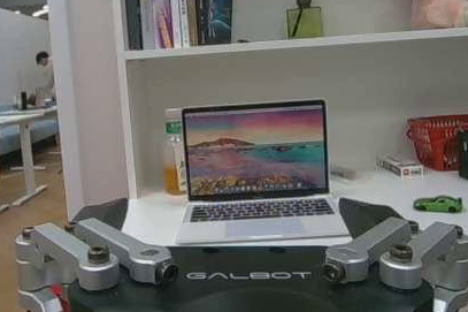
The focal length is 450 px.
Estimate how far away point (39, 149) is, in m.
6.082
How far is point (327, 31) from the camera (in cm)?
121.3
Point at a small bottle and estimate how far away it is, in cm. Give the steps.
Position in the image: (175, 166)
Endpoints: (174, 108), (174, 193)
Apparent span = 193 - 108 = 85 px
Real span ≈ 19.7 cm
Depth = focal length · real span / apparent span = 450 · 19.7 / 85 = 104.3 cm
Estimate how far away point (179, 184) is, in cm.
104.0
